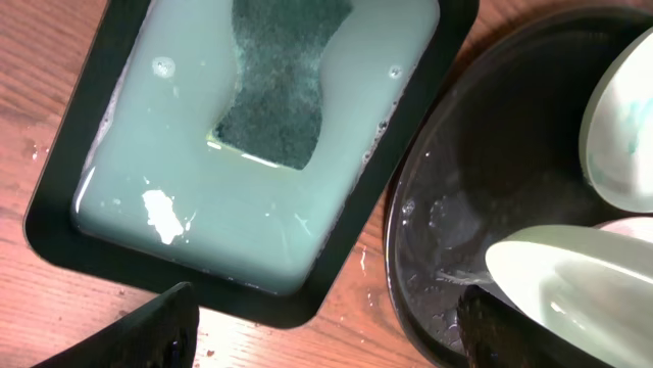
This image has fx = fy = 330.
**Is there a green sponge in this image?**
Yep

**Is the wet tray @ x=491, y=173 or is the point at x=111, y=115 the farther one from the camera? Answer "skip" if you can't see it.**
The wet tray @ x=491, y=173

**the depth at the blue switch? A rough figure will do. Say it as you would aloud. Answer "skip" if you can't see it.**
skip

